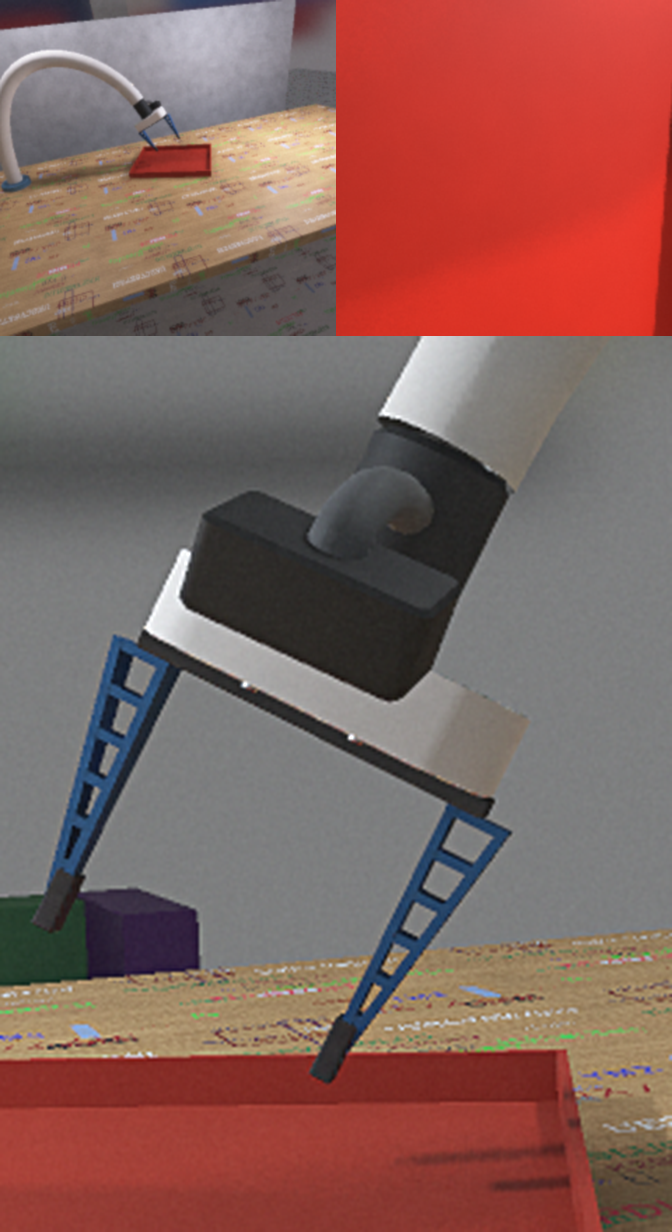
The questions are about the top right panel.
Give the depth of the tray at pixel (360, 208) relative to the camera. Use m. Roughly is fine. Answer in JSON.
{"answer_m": 0.18}
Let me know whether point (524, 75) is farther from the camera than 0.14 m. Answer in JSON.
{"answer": true}
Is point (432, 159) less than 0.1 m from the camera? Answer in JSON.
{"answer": false}
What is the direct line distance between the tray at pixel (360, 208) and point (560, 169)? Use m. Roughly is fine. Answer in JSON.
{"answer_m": 0.08}
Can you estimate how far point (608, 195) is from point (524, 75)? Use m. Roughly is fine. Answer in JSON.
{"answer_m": 0.07}
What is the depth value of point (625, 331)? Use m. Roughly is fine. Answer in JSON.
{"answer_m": 0.27}
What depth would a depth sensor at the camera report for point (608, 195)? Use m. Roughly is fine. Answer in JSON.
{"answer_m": 0.24}
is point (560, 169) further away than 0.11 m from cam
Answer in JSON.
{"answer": true}
